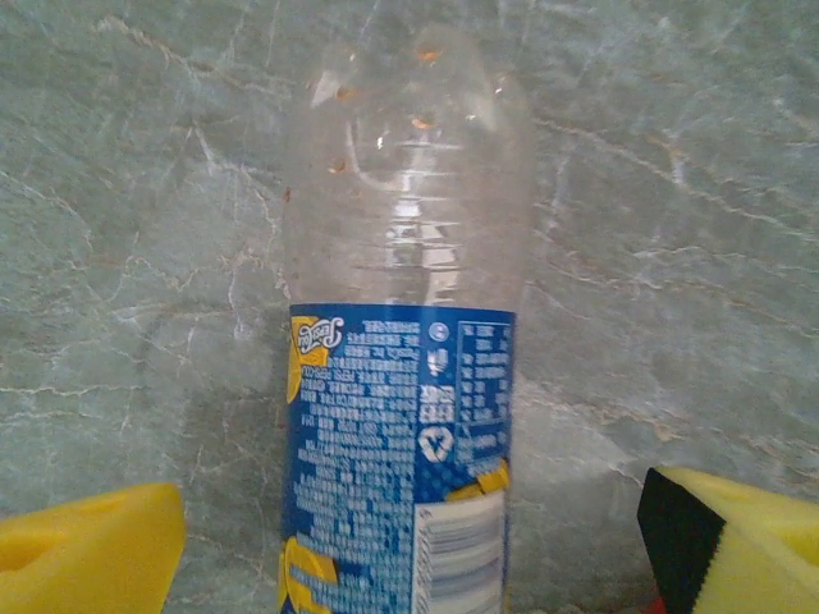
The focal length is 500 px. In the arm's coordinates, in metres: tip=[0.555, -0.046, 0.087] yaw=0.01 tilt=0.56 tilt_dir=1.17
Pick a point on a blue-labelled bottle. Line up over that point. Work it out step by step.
Blue-labelled bottle: pixel (397, 421)
Going straight down, the gripper lands at: (401, 483)
Gap right in the picture: about -0.001 m
Gap up in the picture: about 0.012 m
Picture right, in the arm's axes = (cos(yaw), sin(yaw)) = (cos(0.01), sin(0.01)) = (1.000, 0.010)
Picture up, in the arm's axes = (-sin(yaw), cos(yaw)) = (-0.010, 1.000)
Move = gap right * picture right + gap up * picture up = -0.001 * (1.000, 0.010) + 0.012 * (-0.010, 1.000) = (-0.001, 0.012) m
Goal = tip + move = (0.555, -0.046) + (-0.001, 0.012) = (0.554, -0.034) m
Distance to move = sqrt((-0.001)^2 + 0.012^2) = 0.012 m
Lined up already (within 0.02 m)? 0.012 < 0.02, so yes
